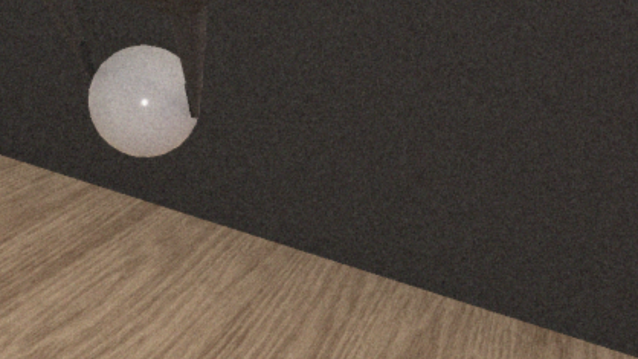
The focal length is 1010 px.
Q: Which one is closer to the lens, the ball @ (141,101) or the spot at pixel (563,17), in this image?
A: the ball @ (141,101)
Q: Need depth of the spot at pixel (185,122) from the camera.
A: roughly 26.0 inches
Q: Find the distance between the spot at pixel (118,133) and the camera.
A: roughly 25.6 inches
